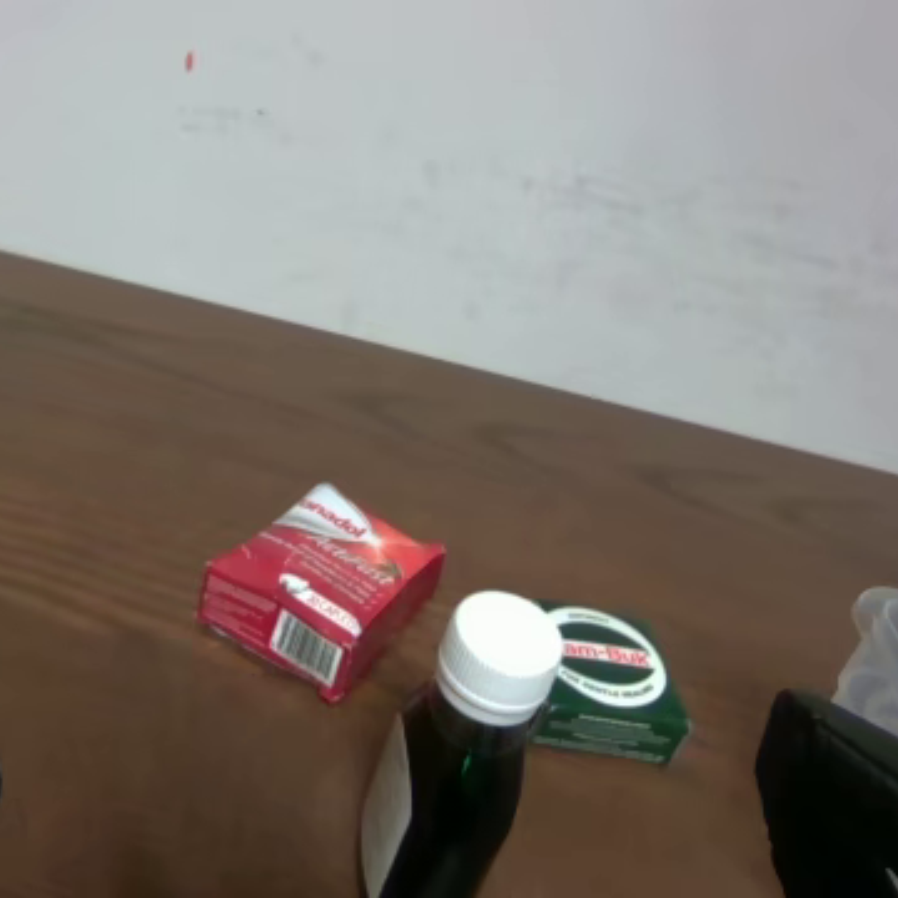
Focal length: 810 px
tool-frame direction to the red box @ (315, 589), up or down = Down
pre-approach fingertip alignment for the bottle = Right by 2.4 centimetres, then down by 9.9 centimetres
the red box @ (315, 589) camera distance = 31.8 centimetres
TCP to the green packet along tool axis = 16.8 centimetres
